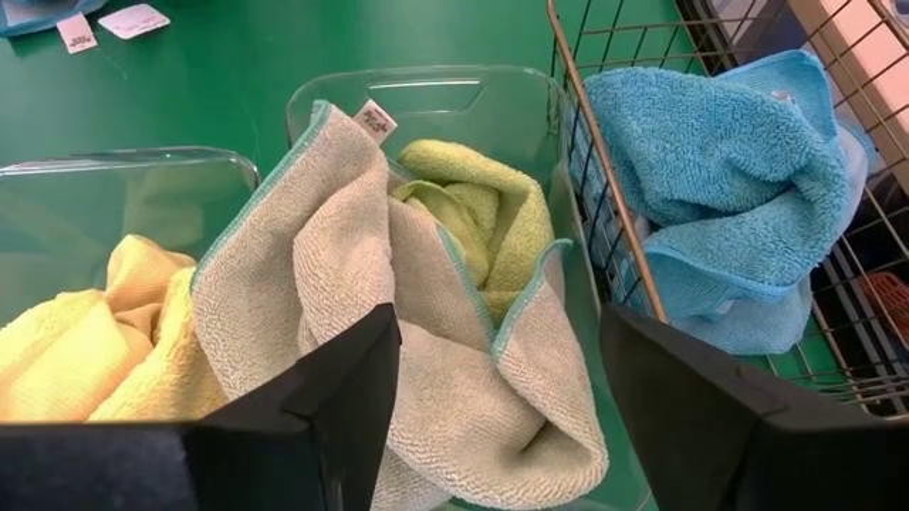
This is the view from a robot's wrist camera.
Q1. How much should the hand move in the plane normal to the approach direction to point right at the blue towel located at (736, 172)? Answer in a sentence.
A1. The gripper is lined up with the blue towel located at (736, 172) once it moves 14.7 cm right and 1.0 cm up.

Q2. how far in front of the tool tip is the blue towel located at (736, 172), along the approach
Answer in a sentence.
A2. Moving straight along its axis, the tool tip reaches the level of the blue towel located at (736, 172) after 15.9 cm.

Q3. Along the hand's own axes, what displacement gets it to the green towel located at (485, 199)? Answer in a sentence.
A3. The hand-frame displacement from the fingertips to the green towel located at (485, 199) is 1.2 cm right, 2.1 cm down and 22.3 cm forward.

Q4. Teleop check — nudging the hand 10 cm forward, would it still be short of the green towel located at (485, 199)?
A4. yes

